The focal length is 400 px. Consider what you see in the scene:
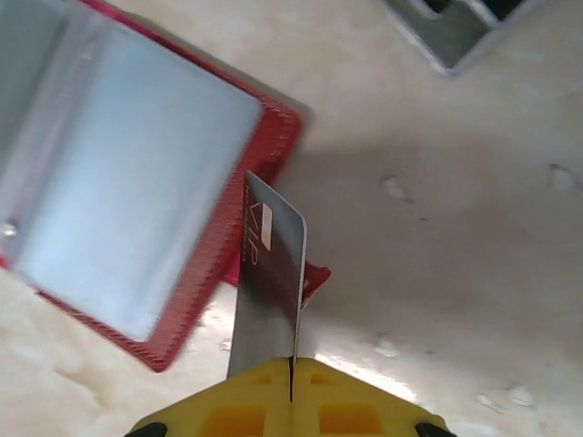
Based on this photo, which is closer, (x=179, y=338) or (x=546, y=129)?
(x=546, y=129)

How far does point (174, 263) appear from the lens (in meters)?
0.142

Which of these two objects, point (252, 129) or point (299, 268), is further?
point (252, 129)

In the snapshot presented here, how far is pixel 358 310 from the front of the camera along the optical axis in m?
0.135

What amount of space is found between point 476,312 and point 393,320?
27 mm

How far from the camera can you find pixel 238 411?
70mm

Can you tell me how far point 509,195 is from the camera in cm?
12.6

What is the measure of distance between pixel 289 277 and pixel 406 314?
5.9 centimetres

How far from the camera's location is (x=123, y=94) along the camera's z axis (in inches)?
5.45

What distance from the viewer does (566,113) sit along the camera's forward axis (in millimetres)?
122

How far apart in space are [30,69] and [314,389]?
0.148m

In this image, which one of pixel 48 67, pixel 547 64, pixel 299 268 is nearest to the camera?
pixel 299 268

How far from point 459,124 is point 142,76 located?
4.21 inches

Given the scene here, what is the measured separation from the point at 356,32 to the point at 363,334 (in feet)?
0.329

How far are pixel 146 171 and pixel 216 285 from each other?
0.047 metres

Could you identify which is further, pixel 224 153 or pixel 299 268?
pixel 224 153

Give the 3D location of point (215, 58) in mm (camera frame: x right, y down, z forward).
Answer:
(-26, -54, 135)

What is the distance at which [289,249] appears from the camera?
93 mm

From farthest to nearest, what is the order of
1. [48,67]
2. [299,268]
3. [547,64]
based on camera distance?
[48,67] → [547,64] → [299,268]

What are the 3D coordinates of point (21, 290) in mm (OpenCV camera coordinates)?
(-106, 28, 152)

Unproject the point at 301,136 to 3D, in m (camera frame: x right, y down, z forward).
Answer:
(0.003, -0.027, 0.133)

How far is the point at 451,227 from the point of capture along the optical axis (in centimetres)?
12.9

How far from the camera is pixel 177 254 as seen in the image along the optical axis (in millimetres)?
141
